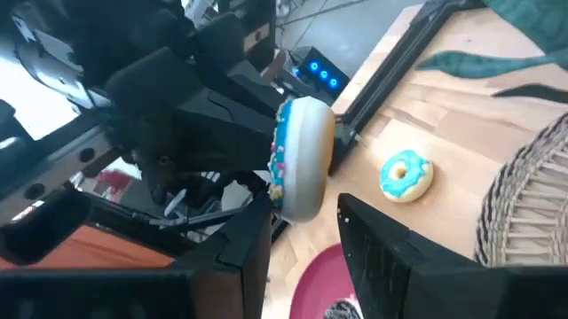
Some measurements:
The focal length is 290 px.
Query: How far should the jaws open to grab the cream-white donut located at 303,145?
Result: Approximately 2 cm.
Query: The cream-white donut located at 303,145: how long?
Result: Approximately 5 cm.
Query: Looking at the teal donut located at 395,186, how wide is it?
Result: Approximately 7 cm.
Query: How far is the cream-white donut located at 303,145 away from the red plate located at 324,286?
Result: Approximately 43 cm.
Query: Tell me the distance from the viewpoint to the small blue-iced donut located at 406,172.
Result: Approximately 42 cm.
